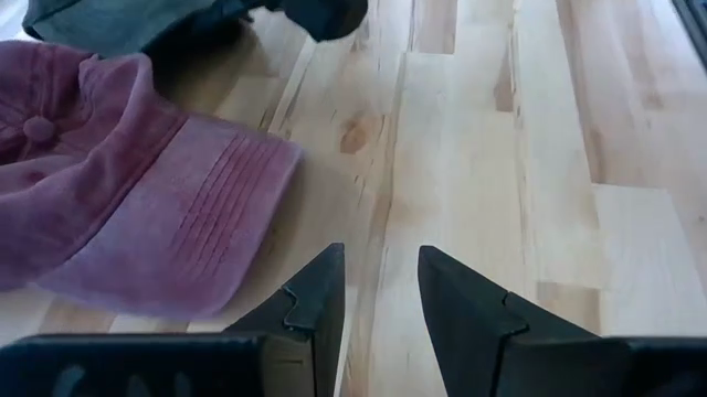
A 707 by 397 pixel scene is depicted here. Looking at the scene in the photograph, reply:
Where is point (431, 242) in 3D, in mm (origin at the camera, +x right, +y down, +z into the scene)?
(44, 24, 208)

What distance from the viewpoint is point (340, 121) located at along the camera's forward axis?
0.866 ft

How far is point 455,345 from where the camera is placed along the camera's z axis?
0.08 m

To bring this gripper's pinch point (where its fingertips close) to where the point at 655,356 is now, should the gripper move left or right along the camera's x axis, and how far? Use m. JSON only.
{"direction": "right", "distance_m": 0.019}

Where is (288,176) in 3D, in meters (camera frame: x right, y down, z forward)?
(-0.037, -0.014, 0.199)

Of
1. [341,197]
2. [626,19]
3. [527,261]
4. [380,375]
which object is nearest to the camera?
[380,375]

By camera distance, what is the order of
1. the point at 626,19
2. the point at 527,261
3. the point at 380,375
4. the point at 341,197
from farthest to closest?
the point at 626,19 > the point at 341,197 > the point at 527,261 > the point at 380,375

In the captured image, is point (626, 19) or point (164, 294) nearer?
point (164, 294)

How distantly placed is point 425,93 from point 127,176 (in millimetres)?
206

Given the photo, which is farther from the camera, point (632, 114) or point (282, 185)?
point (632, 114)

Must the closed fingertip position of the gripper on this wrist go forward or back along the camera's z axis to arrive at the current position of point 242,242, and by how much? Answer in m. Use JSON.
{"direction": "forward", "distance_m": 0.071}

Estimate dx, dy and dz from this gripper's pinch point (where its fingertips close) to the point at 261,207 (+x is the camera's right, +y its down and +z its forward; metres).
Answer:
(-0.060, -0.016, 0.079)

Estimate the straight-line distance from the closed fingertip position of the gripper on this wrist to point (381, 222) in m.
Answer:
0.11

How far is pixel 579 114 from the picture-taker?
25.0cm

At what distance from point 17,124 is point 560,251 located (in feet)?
1.12

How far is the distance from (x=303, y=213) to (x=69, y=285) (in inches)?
4.93

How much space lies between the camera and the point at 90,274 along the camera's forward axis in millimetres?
176

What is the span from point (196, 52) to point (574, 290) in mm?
346

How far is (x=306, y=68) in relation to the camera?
0.30m

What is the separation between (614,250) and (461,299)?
173 mm

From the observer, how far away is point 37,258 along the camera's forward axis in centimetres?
17.6

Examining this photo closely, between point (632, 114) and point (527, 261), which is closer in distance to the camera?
point (527, 261)

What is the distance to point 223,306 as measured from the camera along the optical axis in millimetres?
178

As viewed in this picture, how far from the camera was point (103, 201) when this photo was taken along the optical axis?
17.9 cm

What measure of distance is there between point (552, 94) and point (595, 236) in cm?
11.7

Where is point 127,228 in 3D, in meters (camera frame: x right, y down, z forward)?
(-0.114, 0.014, 0.177)

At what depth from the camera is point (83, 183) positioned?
177mm
